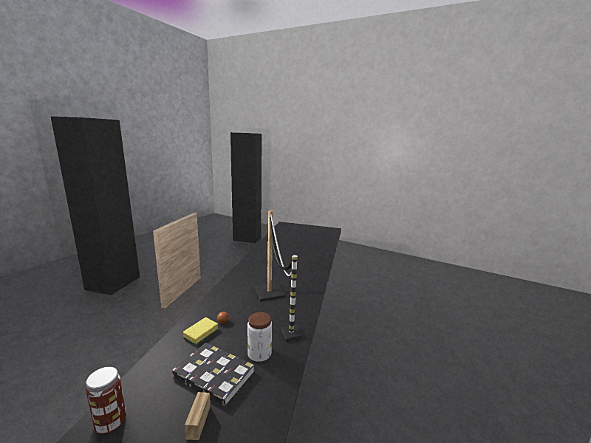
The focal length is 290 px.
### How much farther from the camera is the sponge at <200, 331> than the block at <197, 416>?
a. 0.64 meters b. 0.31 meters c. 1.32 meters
b

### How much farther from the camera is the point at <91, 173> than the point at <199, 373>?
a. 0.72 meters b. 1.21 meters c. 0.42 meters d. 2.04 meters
b

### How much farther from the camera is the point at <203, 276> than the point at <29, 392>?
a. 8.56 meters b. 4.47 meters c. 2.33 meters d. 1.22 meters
d

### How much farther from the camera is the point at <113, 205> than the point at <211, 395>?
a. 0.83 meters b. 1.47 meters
b

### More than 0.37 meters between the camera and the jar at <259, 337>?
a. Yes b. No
a

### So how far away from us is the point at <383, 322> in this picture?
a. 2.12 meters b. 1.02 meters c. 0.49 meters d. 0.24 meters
a

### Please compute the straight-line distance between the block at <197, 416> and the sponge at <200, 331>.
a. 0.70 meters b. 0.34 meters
b

